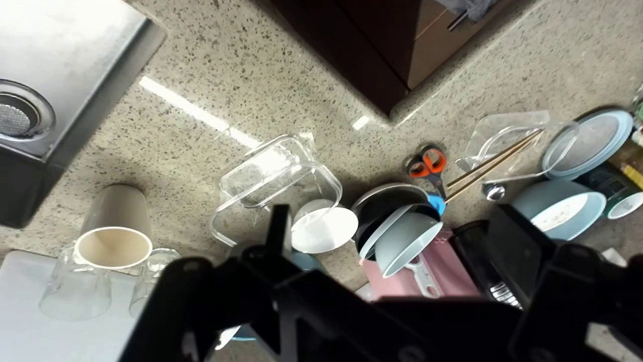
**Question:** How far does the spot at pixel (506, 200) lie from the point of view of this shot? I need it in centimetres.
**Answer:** approx. 85.1 centimetres

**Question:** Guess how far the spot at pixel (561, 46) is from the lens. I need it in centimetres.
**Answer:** approx. 58.2 centimetres

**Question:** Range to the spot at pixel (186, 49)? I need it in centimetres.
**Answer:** approx. 42.8 centimetres

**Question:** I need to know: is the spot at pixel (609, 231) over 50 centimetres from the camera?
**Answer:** yes

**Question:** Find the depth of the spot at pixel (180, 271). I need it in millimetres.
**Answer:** approx. 104 millimetres

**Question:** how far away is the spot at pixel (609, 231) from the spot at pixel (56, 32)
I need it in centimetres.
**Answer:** approx. 131.7 centimetres

